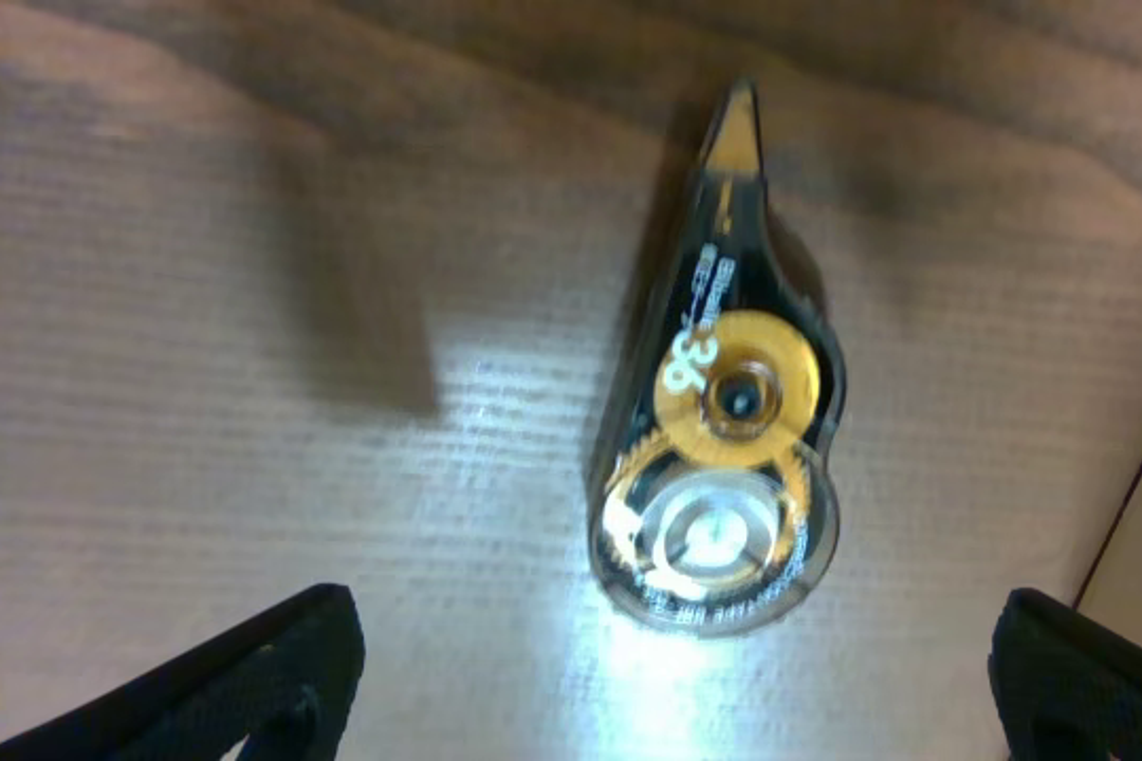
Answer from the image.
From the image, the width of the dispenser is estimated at 0.037 m.
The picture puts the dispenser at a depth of 0.120 m.
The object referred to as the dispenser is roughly 0.099 m long.
